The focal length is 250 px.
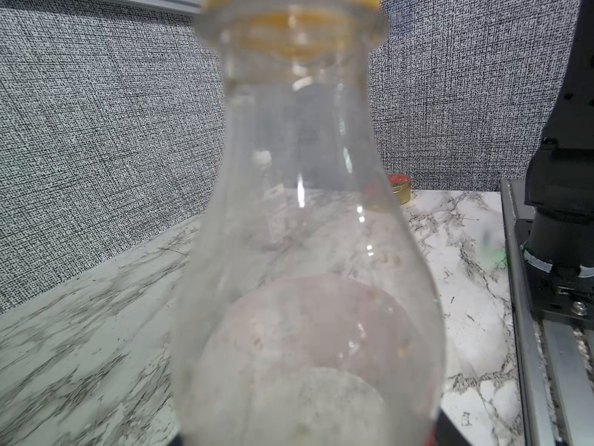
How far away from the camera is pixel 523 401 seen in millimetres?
178

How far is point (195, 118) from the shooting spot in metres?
0.702

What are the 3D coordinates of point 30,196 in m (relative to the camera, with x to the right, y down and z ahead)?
(-0.486, -0.046, 0.501)

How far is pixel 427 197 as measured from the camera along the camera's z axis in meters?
0.515

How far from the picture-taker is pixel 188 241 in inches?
22.01

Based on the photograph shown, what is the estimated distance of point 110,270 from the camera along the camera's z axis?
51.1 centimetres

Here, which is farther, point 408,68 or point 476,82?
point 408,68

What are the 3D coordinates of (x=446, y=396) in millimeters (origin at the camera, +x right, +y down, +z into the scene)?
(122, 131, 190)

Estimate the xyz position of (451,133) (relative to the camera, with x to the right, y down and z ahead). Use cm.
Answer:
(35.0, -18.7, 53.7)

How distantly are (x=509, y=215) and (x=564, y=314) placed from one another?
0.219 metres

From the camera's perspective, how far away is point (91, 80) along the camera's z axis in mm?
544

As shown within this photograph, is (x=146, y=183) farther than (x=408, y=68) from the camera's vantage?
Yes

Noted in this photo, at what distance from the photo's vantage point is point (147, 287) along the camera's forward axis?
0.431 meters

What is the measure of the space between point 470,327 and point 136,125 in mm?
725

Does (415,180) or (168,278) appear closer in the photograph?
(168,278)

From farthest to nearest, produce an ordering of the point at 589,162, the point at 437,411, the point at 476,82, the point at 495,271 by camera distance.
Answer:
1. the point at 476,82
2. the point at 495,271
3. the point at 589,162
4. the point at 437,411

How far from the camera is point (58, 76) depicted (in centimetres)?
50.9

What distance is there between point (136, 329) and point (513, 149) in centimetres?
73.1

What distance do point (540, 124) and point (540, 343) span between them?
0.442 m

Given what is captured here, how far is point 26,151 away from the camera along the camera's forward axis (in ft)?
1.612

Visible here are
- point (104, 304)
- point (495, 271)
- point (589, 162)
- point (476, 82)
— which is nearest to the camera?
point (589, 162)

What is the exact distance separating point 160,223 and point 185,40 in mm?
439

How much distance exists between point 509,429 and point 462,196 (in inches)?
16.67
